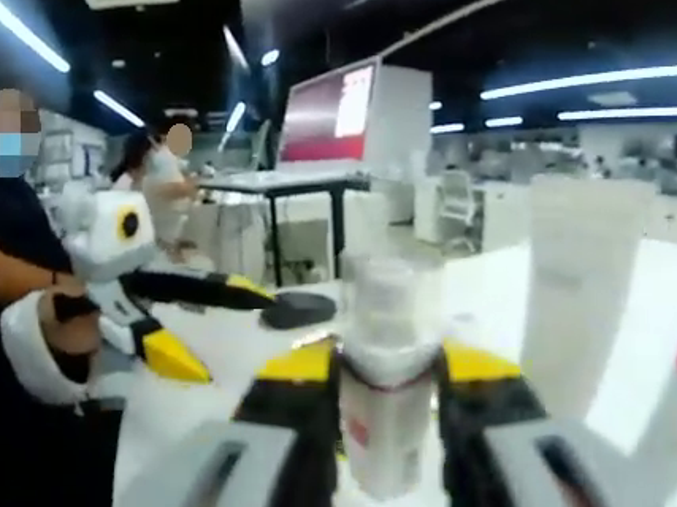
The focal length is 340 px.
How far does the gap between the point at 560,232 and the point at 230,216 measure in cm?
167.0

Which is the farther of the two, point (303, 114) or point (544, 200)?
point (303, 114)

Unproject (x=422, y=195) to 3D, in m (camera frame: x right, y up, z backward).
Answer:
(0.970, 0.666, -3.727)

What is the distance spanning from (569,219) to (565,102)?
223.11 inches

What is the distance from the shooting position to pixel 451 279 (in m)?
0.563

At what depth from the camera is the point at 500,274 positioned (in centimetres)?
56.1

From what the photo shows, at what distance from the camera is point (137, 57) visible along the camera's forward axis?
3401 mm

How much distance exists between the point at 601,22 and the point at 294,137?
12.001ft

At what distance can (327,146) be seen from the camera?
0.714 m

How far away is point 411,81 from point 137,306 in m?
4.885

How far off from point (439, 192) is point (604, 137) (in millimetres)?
3069

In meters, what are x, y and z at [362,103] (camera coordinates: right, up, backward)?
(0.043, 0.305, -0.629)

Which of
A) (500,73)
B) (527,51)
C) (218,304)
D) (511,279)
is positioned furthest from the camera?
(500,73)

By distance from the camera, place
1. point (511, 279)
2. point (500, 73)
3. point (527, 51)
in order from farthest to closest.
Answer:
point (500, 73), point (527, 51), point (511, 279)

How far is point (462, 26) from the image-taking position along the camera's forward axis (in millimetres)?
3018

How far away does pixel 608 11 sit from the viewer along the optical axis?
5.761ft

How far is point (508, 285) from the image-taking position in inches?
19.83

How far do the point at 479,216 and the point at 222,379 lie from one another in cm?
331.5

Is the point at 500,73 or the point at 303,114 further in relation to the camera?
the point at 500,73

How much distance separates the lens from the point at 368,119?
0.615 meters

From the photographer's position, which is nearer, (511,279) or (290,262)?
(511,279)

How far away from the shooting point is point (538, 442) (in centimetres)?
5.4

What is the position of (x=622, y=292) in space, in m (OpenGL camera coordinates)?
(0.114, -0.022, -0.100)
